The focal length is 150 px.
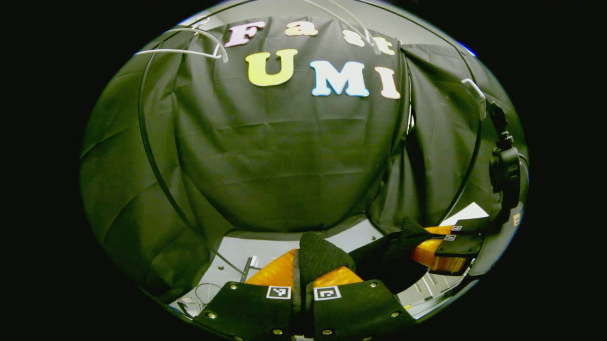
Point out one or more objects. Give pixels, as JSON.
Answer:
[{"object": "black ribbed knit garment", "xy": [379, 260]}, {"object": "white hook", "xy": [476, 94]}, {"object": "bare white hanger", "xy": [189, 45]}, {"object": "thin black curved pole", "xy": [151, 156]}]

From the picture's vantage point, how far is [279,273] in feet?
0.285
